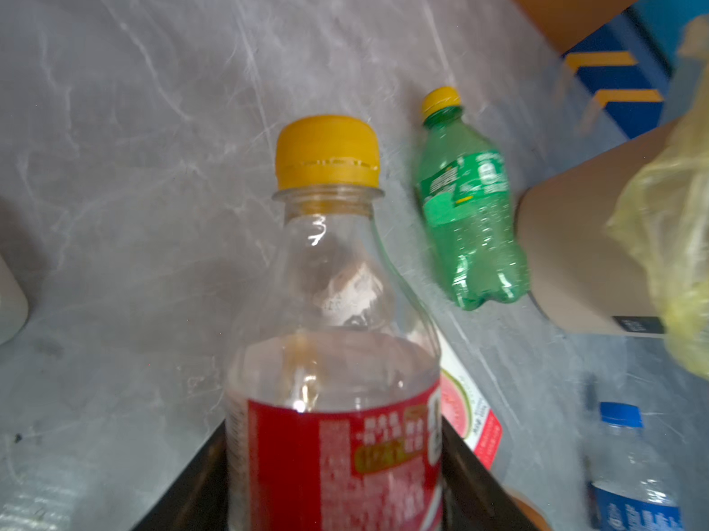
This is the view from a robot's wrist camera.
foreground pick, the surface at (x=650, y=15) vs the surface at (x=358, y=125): The surface at (x=358, y=125).
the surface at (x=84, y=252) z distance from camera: 14cm.
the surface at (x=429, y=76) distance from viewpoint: 30cm.
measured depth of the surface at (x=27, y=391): 13cm.
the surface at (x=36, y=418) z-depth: 13cm.
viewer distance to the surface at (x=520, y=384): 29cm.
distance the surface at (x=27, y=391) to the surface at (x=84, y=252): 6cm.
